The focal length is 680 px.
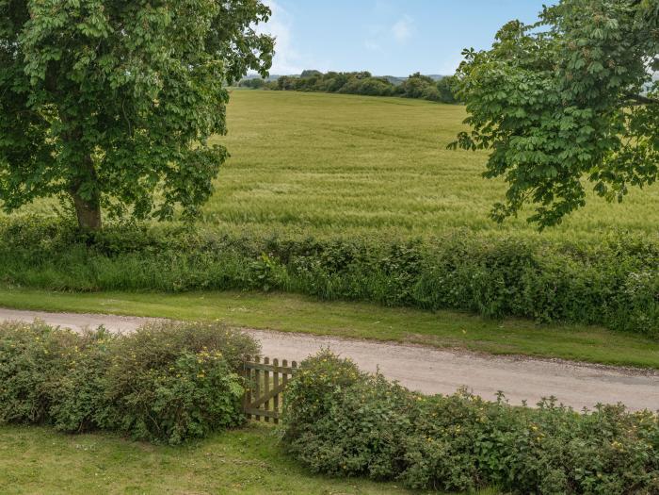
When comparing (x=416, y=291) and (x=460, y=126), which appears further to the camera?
(x=460, y=126)

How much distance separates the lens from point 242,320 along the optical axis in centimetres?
1802

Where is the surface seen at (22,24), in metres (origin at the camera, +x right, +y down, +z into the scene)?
(-8.68, -6.28, 19.28)

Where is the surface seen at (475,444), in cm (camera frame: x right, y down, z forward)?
(205, 276, 958)

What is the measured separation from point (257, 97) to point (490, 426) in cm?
6851

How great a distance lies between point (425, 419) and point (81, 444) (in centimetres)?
562

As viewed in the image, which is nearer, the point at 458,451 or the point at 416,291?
the point at 458,451

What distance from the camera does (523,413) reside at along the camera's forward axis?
1004 cm

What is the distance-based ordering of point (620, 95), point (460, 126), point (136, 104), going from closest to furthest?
point (620, 95), point (136, 104), point (460, 126)

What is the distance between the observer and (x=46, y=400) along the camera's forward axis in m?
11.9

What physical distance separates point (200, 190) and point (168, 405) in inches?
449

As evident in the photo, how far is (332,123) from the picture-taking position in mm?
53031

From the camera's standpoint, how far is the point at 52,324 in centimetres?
1778

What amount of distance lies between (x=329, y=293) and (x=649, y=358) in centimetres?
849

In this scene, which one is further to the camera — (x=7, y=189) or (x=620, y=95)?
(x=7, y=189)

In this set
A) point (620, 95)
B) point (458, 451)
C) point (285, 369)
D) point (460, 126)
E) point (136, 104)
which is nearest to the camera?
point (458, 451)

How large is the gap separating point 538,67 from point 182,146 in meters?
10.4

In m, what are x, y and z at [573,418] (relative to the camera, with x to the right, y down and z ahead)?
(3.55, 2.48, 9.92)

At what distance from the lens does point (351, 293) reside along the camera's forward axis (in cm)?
1947

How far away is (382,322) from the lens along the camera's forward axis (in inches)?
703

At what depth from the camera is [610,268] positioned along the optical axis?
1762cm

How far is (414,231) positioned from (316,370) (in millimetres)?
14820

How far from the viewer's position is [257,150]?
42.6 metres
